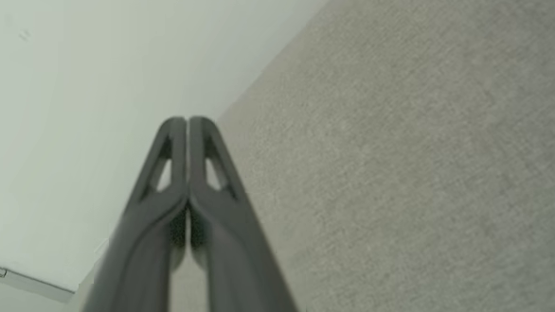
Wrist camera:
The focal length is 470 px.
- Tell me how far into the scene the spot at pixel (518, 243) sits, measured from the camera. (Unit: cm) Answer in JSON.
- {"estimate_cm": 20.2}
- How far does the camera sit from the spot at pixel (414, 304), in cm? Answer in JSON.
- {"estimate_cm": 22.5}
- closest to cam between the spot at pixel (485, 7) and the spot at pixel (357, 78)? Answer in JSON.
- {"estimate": "spot at pixel (485, 7)"}
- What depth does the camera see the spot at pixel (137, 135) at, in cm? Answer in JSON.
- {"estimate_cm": 76.4}
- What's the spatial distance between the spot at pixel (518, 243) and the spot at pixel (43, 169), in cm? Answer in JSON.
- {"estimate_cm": 80.3}
